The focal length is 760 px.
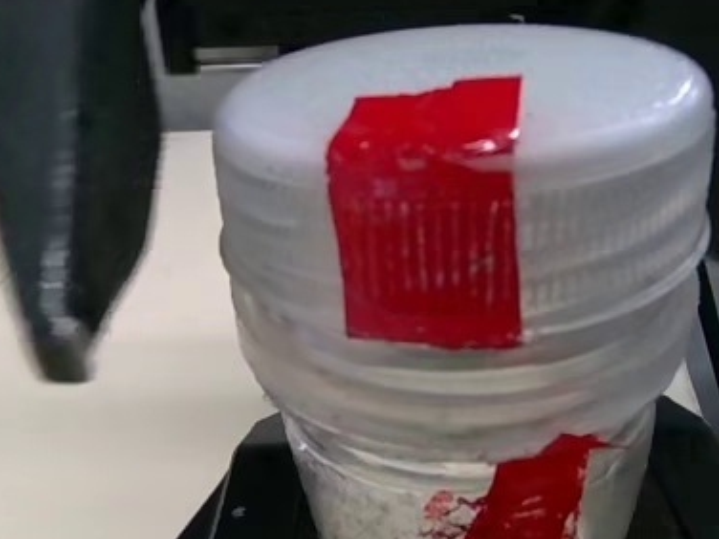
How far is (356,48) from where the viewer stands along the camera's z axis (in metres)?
0.066

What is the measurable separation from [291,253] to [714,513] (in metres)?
0.040

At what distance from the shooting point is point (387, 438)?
0.177 ft

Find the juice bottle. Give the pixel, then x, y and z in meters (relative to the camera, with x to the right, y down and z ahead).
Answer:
(471,517), at (0.008, 0.019, 0.056)

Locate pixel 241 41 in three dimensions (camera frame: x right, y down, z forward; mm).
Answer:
(-17, -33, 114)

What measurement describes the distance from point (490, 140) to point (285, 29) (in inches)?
2.79

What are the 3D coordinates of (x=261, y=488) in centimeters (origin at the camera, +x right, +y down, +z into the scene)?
(-0.9, 1.9, 6.6)

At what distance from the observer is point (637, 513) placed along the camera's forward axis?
0.213 feet

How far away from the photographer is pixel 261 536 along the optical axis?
2.41 inches

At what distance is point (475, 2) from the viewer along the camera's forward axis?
11.2cm

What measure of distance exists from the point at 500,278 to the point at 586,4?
0.070m

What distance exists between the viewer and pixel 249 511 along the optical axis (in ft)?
0.209

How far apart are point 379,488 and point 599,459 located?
1.7 cm

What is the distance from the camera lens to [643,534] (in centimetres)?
6.3

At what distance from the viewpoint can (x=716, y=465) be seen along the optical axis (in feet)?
0.208
